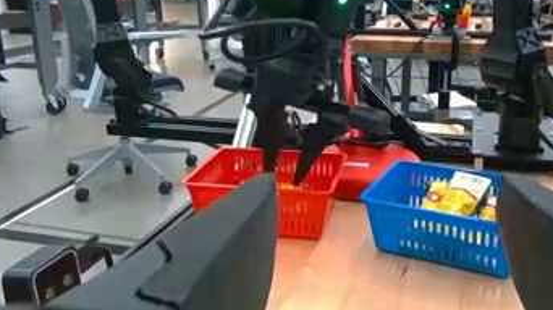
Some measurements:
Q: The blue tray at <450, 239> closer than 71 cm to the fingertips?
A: yes
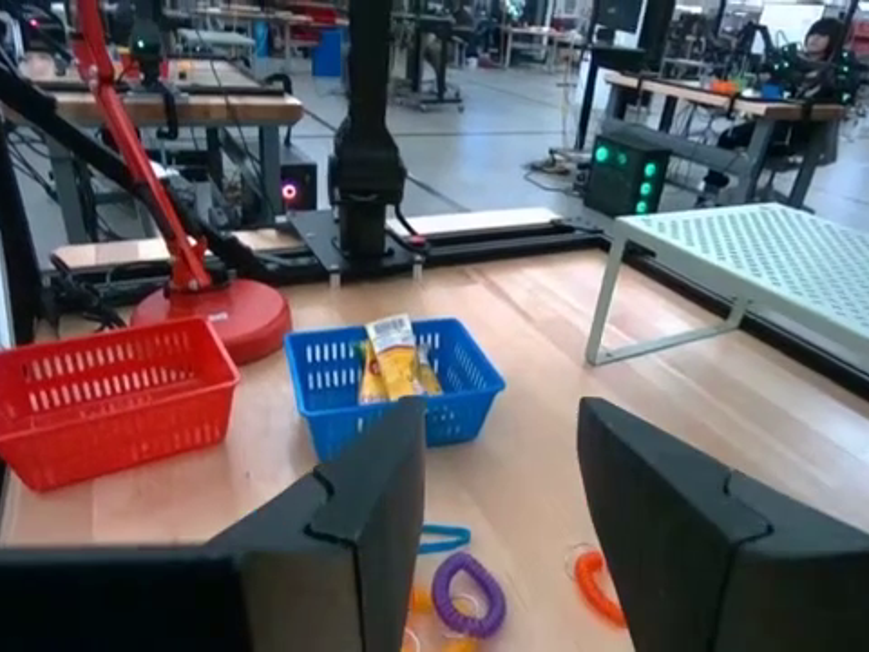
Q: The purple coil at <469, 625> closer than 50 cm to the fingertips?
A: yes
